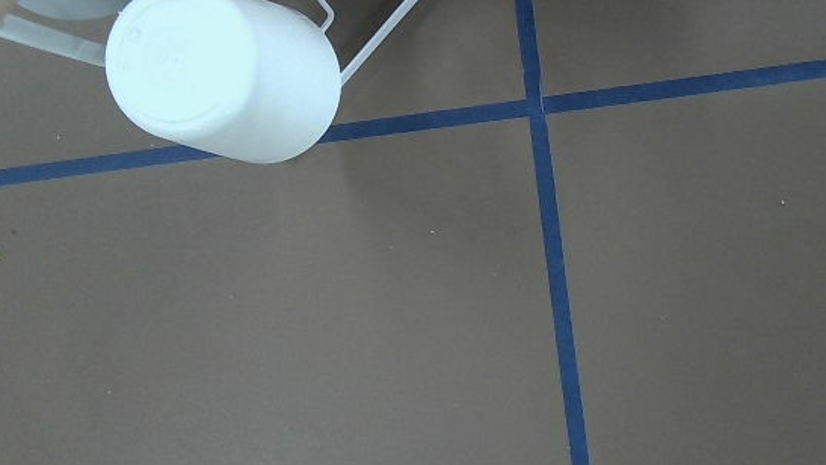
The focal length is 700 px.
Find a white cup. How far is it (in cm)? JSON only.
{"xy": [219, 70], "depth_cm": 24.8}
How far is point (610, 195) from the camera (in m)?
0.39
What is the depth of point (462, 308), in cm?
40.2
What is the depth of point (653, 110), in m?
0.39
